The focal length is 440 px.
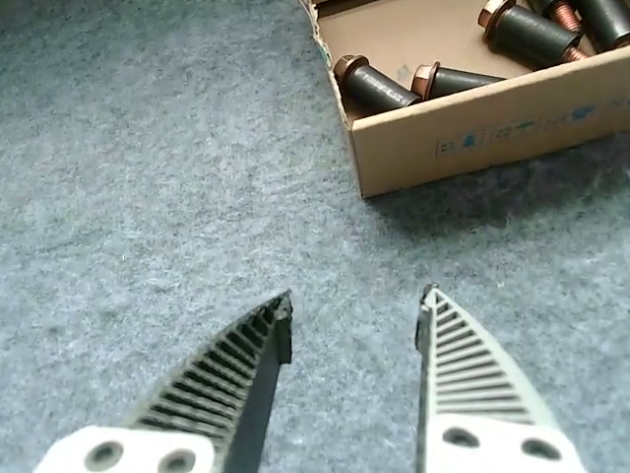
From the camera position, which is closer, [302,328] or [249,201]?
[302,328]

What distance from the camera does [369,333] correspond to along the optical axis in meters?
0.177

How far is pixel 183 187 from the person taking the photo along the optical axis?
0.227 m

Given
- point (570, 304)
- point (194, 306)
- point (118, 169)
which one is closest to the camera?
point (570, 304)

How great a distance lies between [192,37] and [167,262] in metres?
0.151

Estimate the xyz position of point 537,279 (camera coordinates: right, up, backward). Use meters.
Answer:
(0.087, -0.017, -0.174)

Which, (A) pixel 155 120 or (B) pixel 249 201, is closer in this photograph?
(B) pixel 249 201

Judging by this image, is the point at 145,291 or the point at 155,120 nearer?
the point at 145,291

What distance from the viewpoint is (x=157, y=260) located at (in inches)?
8.32

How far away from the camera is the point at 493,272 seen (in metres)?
0.178

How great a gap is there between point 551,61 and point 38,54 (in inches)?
12.37

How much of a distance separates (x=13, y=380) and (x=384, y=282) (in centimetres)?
17.1

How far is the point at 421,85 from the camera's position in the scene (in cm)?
20.4

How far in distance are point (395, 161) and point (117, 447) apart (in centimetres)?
14.0

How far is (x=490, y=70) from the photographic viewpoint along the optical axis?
0.721 ft

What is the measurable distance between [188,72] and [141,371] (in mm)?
171

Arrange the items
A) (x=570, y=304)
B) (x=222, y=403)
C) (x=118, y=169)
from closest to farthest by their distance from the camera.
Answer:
(x=222, y=403), (x=570, y=304), (x=118, y=169)

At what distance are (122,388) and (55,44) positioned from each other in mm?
244

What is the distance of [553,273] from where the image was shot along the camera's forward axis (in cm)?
17.3

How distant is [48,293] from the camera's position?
0.707ft

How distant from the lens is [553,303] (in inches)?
6.64

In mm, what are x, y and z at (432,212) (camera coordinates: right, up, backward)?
(52, 10, -194)

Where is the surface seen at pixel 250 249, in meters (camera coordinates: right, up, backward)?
(-0.029, -0.007, -0.204)
